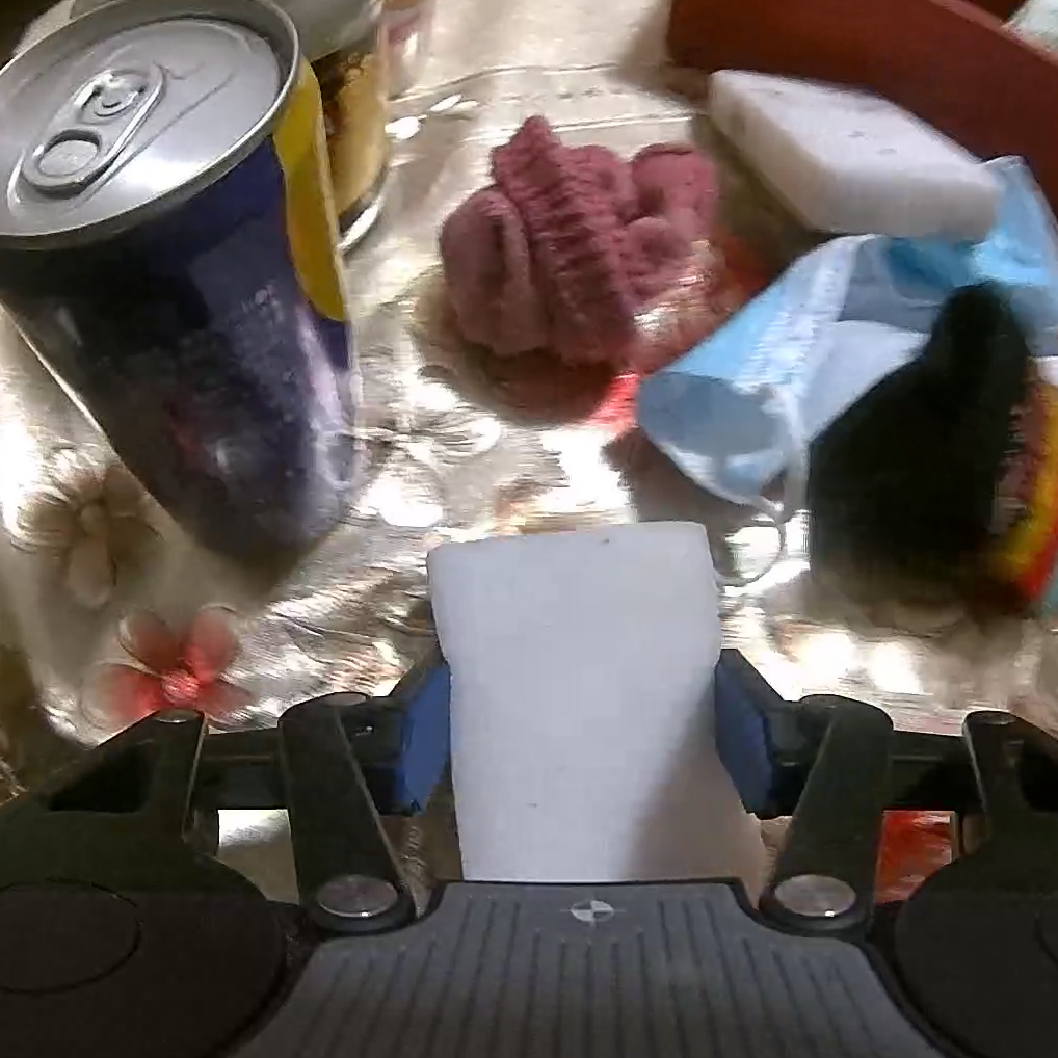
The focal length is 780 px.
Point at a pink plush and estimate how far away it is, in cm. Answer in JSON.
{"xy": [554, 257], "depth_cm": 16.9}
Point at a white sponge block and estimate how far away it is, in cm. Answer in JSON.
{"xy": [861, 167], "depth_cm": 18.2}
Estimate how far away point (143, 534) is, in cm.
16.4
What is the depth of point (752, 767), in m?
0.10
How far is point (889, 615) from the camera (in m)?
0.19
